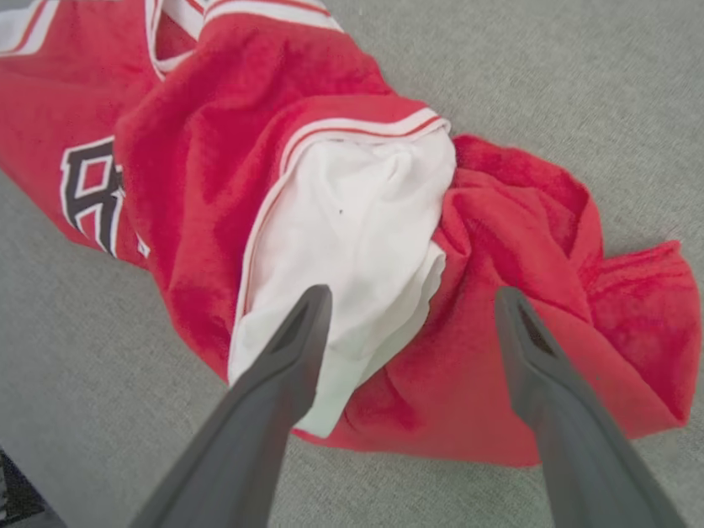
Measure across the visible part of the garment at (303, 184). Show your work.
Real size ≈ 15.1 cm
Edge pixels: (192, 348), (379, 72)
Size in the image = sqrt((379 - 192)^2 + (348 - 72)^2) = 333 px
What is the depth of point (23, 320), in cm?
21.1
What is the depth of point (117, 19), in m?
0.23
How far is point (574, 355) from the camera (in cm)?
12.7
